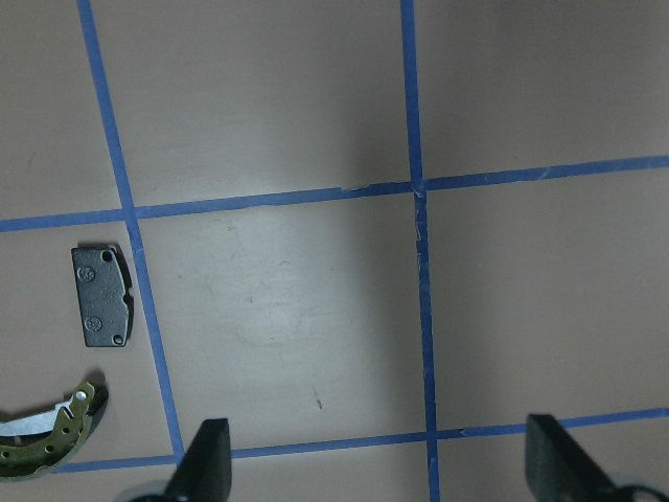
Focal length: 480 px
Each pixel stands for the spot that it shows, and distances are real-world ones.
As the crow flies, point (198, 22) to point (410, 251) is 246 mm.
The distance from the camera to point (635, 266) is 421 mm.
By my estimate, point (93, 131) is 385 mm from the camera.
Going straight from point (93, 131) to point (395, 256) covers 265 mm.
